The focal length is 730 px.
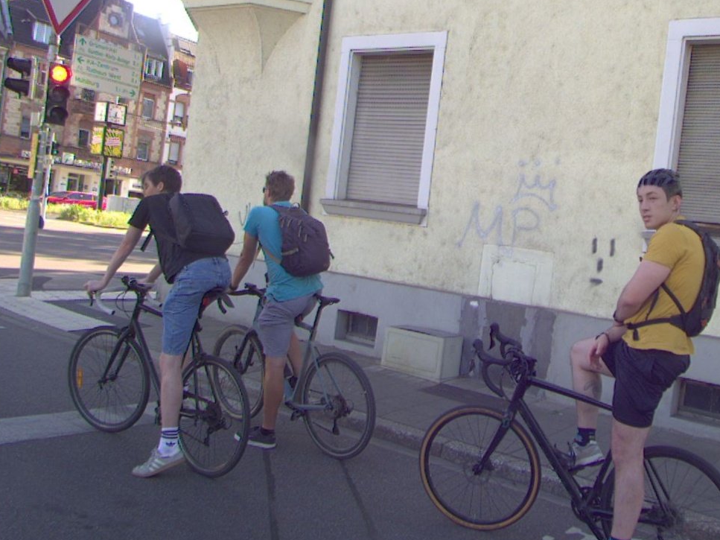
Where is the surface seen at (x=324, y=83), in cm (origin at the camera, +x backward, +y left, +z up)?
(-911, 41, 221)

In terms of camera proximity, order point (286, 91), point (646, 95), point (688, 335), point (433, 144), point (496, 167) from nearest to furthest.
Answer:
point (688, 335)
point (646, 95)
point (496, 167)
point (433, 144)
point (286, 91)

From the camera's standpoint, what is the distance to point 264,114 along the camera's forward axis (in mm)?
9808

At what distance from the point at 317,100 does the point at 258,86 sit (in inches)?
48.9

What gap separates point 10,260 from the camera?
16305 millimetres

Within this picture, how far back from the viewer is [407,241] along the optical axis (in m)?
8.25

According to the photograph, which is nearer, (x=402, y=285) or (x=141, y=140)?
(x=402, y=285)

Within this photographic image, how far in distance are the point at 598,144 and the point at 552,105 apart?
64cm

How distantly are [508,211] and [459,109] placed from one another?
49.0 inches

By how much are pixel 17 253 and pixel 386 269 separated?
1224 cm

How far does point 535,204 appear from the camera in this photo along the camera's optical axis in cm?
725

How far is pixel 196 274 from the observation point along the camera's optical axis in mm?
4486

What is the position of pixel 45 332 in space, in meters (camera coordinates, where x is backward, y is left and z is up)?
(-8.87, 3.45, -0.66)

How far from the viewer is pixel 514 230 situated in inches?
291

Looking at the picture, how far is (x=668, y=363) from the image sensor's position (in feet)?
10.8

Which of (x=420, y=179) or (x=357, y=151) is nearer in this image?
(x=420, y=179)

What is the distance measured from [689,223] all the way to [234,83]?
7.89 metres

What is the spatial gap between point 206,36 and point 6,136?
54.7 metres

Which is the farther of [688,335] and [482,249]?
[482,249]

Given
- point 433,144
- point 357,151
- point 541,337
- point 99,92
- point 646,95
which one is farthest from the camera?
point 99,92

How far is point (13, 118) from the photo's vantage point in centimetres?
5966

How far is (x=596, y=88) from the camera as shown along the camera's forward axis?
22.5 ft

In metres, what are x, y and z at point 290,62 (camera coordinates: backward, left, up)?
(-9.54, 0.86, 2.54)
